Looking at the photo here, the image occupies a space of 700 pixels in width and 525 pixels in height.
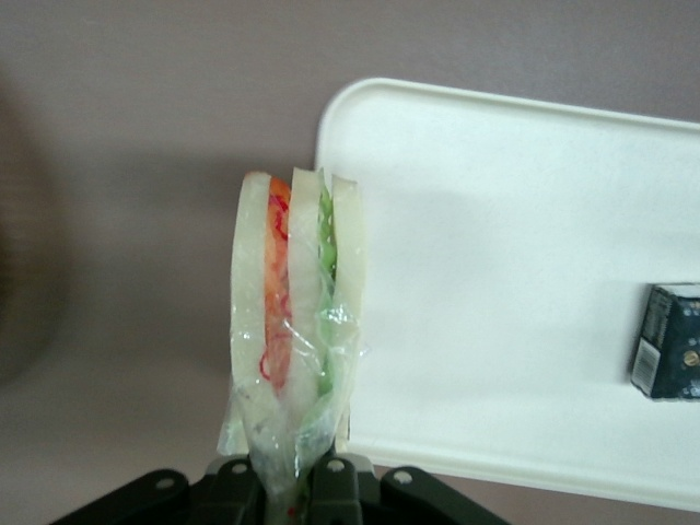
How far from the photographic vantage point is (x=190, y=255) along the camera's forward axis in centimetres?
29.3

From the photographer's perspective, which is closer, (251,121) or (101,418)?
(251,121)

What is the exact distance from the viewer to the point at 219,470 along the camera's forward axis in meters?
0.112

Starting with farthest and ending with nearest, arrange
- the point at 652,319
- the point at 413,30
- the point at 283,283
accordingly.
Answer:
the point at 652,319 → the point at 413,30 → the point at 283,283

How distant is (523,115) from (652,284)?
14.4 cm

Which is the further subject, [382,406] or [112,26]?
[382,406]

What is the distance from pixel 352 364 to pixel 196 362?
0.697 feet

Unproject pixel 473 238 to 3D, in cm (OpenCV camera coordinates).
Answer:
(7.9, -1.9, 27.8)

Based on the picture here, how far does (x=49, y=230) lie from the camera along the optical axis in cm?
29.2

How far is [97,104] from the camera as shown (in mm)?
266

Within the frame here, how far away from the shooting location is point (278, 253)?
15.7 centimetres

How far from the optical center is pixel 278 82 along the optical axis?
257 mm

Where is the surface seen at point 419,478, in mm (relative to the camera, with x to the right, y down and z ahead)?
(17, 53, 106)

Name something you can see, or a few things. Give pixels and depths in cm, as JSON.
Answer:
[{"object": "sandwich", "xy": [292, 317], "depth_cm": 14.5}]

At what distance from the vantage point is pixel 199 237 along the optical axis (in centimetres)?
28.9

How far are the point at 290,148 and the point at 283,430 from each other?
0.622ft

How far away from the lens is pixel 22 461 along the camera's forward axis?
0.354 metres

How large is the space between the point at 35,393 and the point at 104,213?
0.165m
